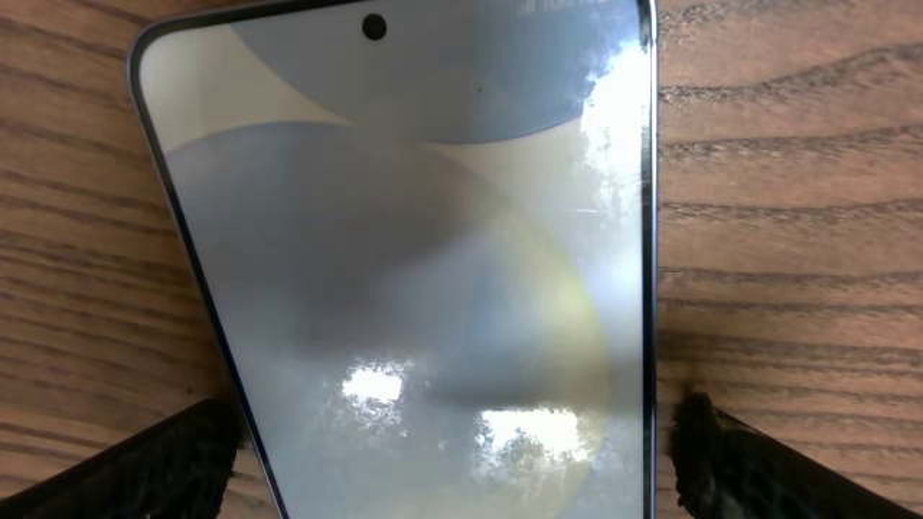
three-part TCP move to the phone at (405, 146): 0.8 cm to the left, 5.6 cm up and 0.3 cm forward.
